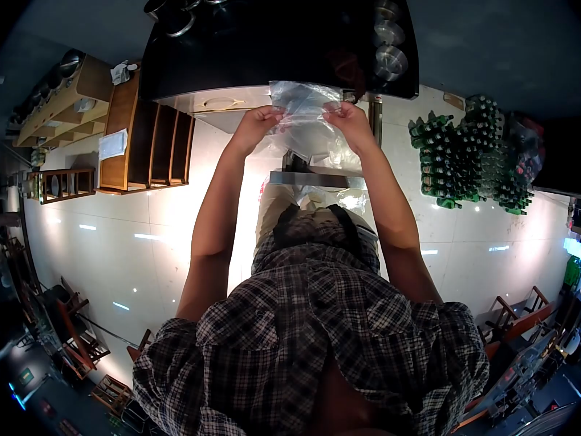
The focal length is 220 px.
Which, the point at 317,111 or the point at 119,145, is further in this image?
the point at 119,145

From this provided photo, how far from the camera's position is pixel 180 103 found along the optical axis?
1.202 m

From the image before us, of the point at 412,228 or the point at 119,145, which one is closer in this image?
the point at 412,228

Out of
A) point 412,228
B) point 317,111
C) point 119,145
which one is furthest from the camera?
point 119,145

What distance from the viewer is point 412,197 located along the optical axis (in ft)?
4.457

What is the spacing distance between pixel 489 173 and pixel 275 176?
170.7cm

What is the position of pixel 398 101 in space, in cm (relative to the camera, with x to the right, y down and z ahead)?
(76.1, -82.1, 127.9)

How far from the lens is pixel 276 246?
0.463 m

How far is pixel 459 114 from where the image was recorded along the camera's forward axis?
126.2 centimetres

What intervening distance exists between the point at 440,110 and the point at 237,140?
1.670m

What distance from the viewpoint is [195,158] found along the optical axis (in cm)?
141.7

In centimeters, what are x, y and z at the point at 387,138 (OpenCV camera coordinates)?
(66.7, -54.5, 136.9)

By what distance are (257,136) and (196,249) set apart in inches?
9.31

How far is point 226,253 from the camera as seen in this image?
1.295 ft

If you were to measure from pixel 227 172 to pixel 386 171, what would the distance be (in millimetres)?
294

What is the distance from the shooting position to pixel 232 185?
39.4cm

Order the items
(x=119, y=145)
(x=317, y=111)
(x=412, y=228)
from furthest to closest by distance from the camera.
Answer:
(x=119, y=145)
(x=317, y=111)
(x=412, y=228)

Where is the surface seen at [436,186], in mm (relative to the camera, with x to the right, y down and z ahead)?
(948, -198, 1213)

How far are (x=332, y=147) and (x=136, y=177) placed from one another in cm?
104.2

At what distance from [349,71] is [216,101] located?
0.493 m

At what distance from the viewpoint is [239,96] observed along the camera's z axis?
68.4cm

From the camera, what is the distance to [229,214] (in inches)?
15.37
